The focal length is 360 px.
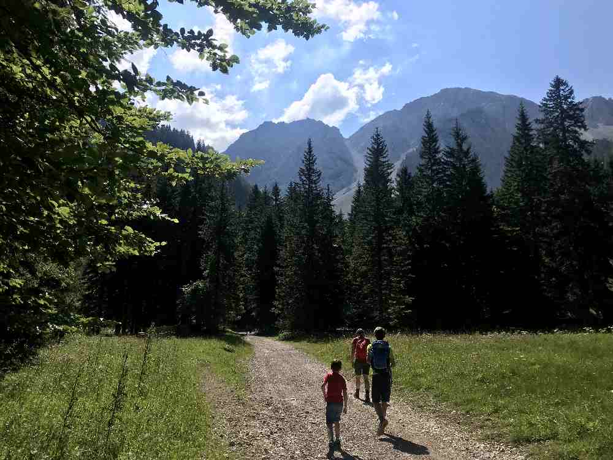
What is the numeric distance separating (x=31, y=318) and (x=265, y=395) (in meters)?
9.86

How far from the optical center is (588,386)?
973cm

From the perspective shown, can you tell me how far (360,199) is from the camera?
62.5m

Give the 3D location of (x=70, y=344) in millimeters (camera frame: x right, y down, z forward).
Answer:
(-10520, 5103, 15891)

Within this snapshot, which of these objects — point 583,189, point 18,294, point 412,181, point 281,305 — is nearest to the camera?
point 18,294

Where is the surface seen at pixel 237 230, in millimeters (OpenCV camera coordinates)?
(-8395, 37, 43344)

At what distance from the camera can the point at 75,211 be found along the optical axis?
3689mm

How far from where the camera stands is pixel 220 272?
3656cm

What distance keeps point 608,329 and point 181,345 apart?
28068 millimetres

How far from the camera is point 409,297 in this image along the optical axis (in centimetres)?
3441

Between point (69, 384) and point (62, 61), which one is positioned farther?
point (69, 384)

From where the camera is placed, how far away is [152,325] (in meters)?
19.5

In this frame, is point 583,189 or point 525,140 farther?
point 525,140

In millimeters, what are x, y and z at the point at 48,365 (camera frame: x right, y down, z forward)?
(-8416, 4433, 11625)

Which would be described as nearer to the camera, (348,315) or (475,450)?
(475,450)

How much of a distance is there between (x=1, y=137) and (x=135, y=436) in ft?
21.1

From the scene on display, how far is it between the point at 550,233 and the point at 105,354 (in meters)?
37.1

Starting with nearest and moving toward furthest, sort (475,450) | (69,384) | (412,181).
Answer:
(475,450)
(69,384)
(412,181)

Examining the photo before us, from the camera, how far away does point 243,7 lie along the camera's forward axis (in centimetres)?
343

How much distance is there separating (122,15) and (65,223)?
7.16 ft

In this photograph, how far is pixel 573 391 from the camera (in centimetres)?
965

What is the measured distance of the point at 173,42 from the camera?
11.7ft

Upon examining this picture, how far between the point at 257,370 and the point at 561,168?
32123mm
